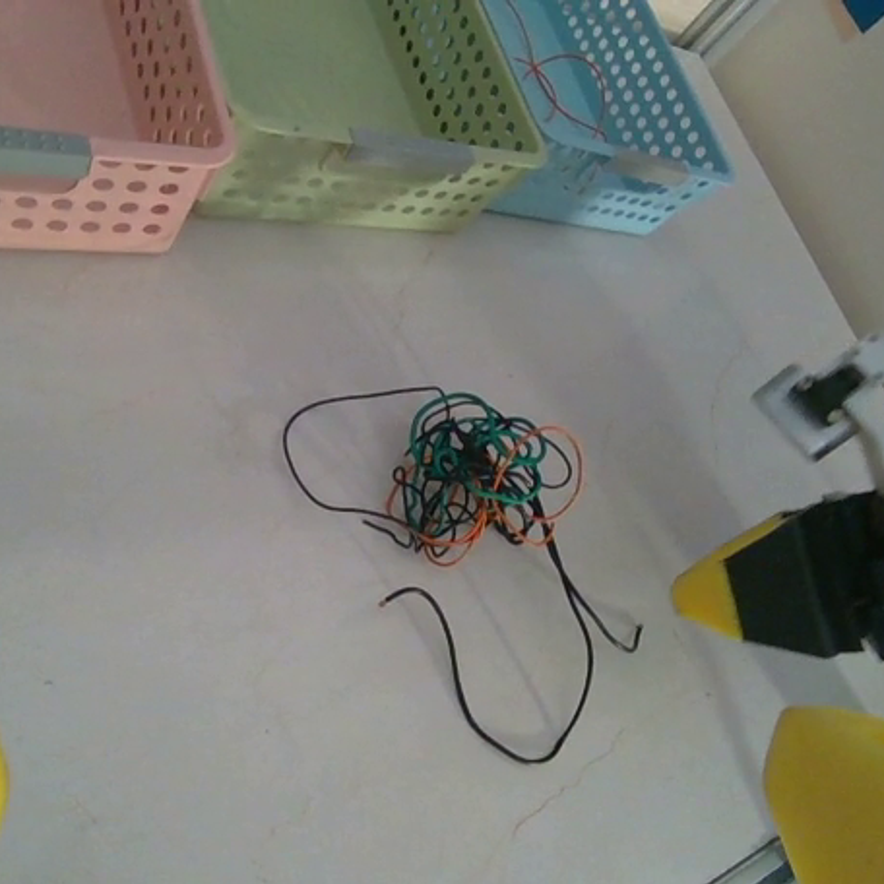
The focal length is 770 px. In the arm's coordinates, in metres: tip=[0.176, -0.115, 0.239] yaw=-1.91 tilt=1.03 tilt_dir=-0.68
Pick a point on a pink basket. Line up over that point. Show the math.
Pink basket: at (105, 88)
Spot straight below the gripper: (77, 829)
Offset right in the image ~ -0.049 m (measured parallel to the ground, though from here the point appears right of the landing spot)
Offset up in the image ~ 0.363 m
Image right, in the arm's axes = (cos(yaw), sin(yaw)) = (cos(-1.91), sin(-1.91)) = (-0.333, -0.943)
Image up, in the arm's axes = (-sin(yaw), cos(yaw)) = (0.943, -0.333)
Move = offset right * image right + offset up * image up = -0.049 * (-0.333, -0.943) + 0.363 * (0.943, -0.333) = (0.359, -0.075) m
Target = tip + move = (0.176, -0.115) + (0.359, -0.075) = (0.535, -0.190) m
Length of the move = sqrt(0.359**2 + (-0.075)**2) = 0.367 m
Lined up to begin with (within 0.02 m)? 0.367 >= 0.02, so no
